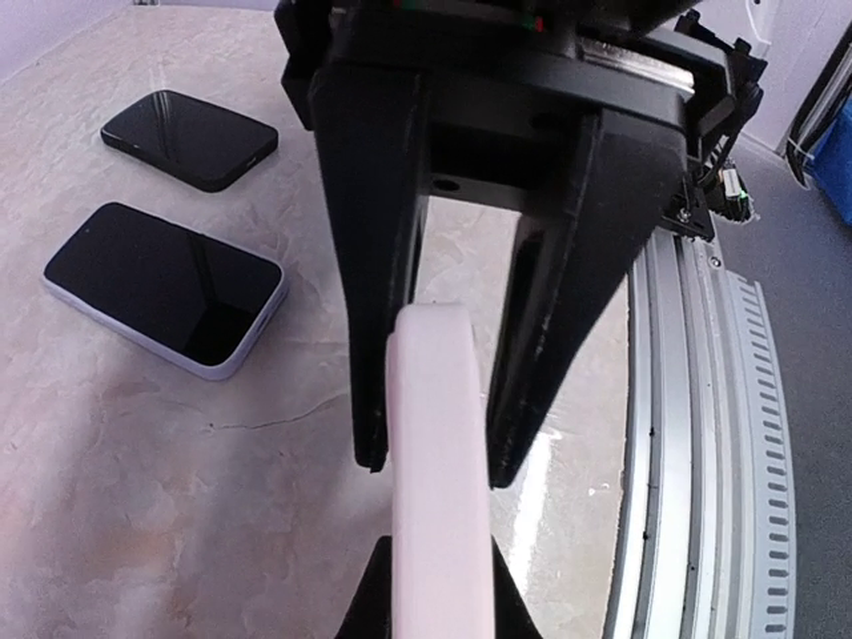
Prompt: Would lifting the black phone located at <188, 140> straight up in the picture leave it on the left side of the image?
Response: Yes.

Prompt: Which half of the picture would contain the black phone located at <188, 140>, left or right, after a flip that keeps the top and bottom edges where they are?
Response: Right.

Prompt: If the lavender-edged phone located at <161, 285> must leave the photo by the nearest side, which way does it travel, left or right?
Response: Left.

